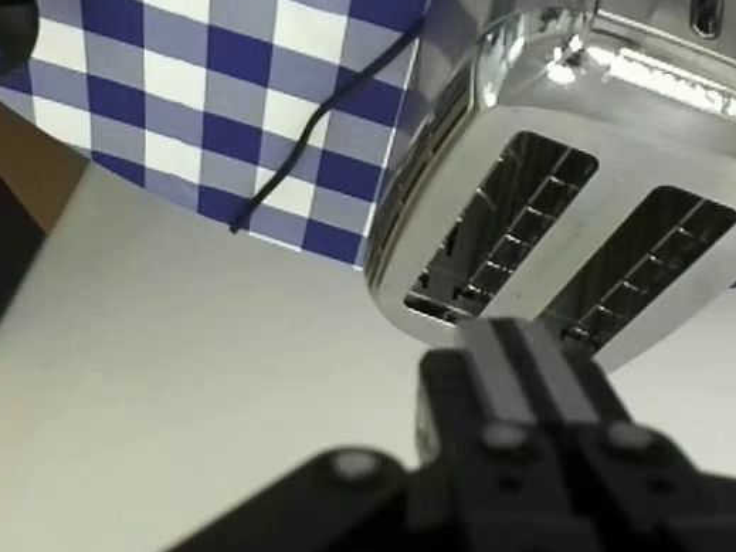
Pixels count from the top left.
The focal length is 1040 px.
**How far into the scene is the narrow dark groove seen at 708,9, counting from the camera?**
39 cm or so.

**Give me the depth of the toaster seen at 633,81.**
Its depth is about 38 cm.

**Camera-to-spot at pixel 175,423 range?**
I'd estimate 98 cm.

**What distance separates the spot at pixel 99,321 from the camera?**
It's roughly 110 cm from the lens.

